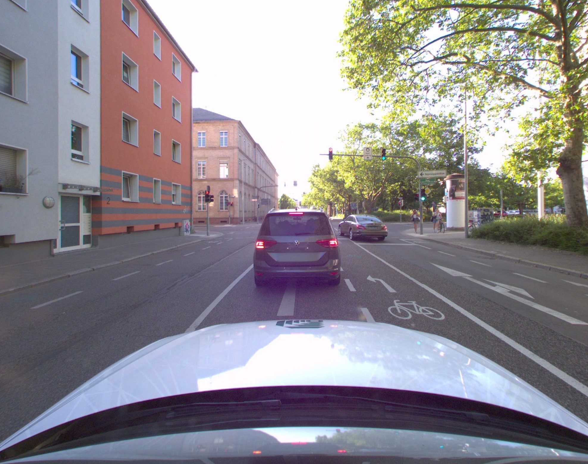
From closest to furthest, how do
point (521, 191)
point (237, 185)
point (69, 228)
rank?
point (69, 228) → point (237, 185) → point (521, 191)

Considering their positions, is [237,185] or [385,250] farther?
[237,185]

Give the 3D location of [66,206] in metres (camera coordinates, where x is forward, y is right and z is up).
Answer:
(10.75, -8.50, 0.96)

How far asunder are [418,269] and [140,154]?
13.9 m

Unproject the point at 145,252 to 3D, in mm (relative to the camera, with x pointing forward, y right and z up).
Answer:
(11582, -5926, -766)

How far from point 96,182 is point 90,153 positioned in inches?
44.3

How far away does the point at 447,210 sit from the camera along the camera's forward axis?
21.6 meters

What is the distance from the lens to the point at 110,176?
12303mm

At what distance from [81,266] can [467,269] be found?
1094cm

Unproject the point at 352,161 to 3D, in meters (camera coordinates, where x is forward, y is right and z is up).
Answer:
(43.18, 8.88, 10.67)

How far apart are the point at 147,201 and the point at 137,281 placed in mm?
9826

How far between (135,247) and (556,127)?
17.5 meters

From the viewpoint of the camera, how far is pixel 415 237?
18.1 metres

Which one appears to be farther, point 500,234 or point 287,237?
point 500,234

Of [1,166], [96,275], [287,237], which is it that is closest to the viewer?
[287,237]

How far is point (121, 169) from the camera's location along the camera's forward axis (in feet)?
42.9

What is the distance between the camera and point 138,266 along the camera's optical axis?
29.4ft

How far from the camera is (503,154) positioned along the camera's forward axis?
15.3 metres

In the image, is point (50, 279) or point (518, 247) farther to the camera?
point (518, 247)

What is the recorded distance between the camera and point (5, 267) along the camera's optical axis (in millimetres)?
8081

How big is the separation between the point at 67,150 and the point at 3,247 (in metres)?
3.74

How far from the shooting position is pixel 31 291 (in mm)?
6097

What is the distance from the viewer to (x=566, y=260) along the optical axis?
28.6 feet
